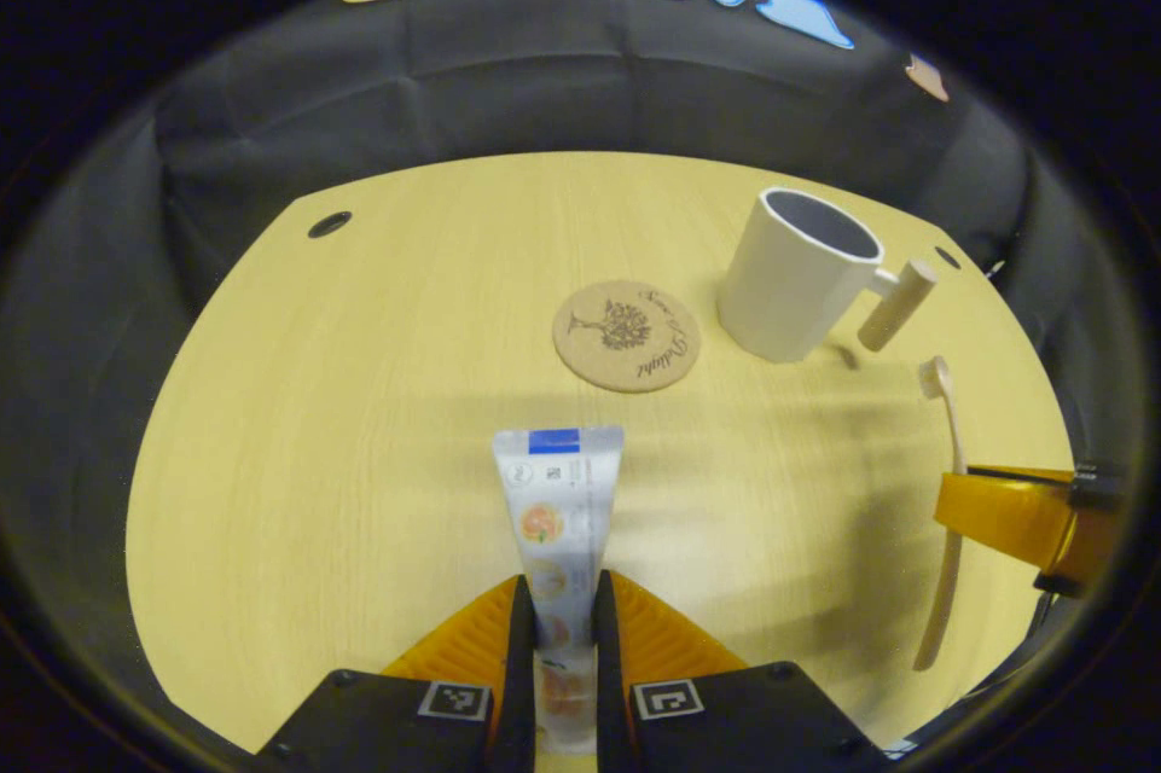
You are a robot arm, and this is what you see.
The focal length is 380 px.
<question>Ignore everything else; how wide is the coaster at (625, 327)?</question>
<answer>9.7 centimetres</answer>
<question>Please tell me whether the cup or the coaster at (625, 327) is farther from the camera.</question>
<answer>the coaster</answer>
